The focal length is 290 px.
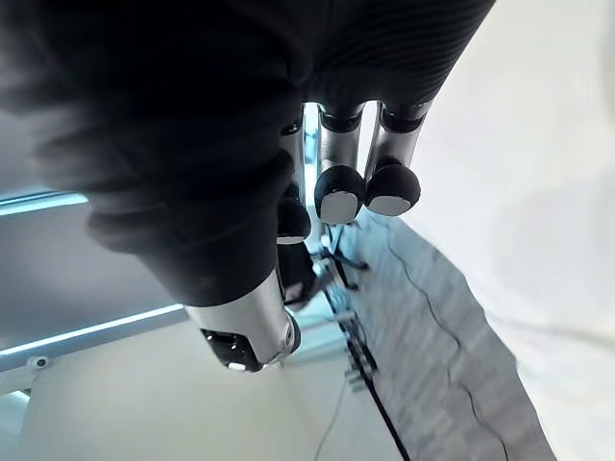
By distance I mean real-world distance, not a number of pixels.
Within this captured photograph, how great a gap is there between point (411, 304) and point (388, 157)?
144.5 centimetres

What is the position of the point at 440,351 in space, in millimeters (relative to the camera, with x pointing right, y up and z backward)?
(616, -479, -1281)

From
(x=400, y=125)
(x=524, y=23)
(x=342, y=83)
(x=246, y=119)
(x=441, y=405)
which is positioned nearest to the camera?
(x=246, y=119)

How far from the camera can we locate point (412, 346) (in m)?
1.49

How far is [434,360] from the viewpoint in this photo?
1.33 m

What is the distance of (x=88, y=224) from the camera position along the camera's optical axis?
0.07 m

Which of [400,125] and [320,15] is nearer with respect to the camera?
[320,15]

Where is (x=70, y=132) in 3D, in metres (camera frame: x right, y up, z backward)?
(-0.036, 0.017, -0.045)

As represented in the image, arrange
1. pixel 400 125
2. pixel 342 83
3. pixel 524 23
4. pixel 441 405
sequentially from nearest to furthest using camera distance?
pixel 342 83, pixel 400 125, pixel 524 23, pixel 441 405

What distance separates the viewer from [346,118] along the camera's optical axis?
10.7 cm

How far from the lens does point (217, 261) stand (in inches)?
2.70

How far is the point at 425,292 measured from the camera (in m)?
1.31

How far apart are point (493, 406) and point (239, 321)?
1319 millimetres

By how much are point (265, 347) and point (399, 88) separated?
0.10 meters

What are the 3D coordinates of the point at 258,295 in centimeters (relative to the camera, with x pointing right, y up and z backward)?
(-1.2, -1.6, -8.5)

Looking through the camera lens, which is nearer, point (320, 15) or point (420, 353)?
point (320, 15)

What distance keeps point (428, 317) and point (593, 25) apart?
4.404 ft

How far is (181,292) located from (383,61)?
0.08 meters

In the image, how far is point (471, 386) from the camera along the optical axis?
1.14 meters

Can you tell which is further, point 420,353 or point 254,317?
point 420,353

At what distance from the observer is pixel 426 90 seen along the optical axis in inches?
3.29

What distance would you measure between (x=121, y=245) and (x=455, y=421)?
1602mm

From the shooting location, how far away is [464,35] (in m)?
0.07
